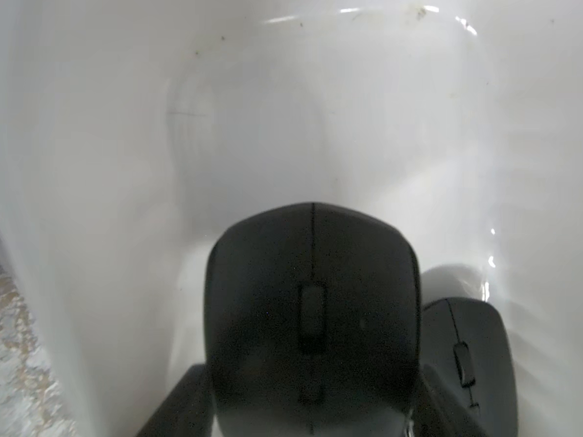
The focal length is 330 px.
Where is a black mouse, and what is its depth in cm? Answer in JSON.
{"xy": [313, 272], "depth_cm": 7.7}
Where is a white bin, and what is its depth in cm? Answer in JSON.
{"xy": [459, 78], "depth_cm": 13.1}
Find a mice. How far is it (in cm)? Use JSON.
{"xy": [466, 345], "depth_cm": 13.6}
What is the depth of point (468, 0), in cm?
12.1
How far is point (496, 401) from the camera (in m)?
0.141
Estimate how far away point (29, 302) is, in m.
0.121
